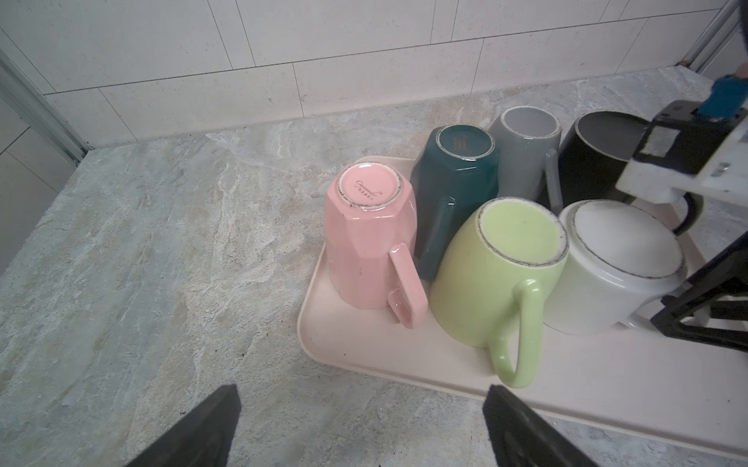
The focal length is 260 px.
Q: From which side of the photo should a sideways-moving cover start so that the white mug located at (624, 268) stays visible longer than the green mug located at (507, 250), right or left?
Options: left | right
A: left
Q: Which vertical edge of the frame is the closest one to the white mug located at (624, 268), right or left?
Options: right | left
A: right
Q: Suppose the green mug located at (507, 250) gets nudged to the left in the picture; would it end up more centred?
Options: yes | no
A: yes
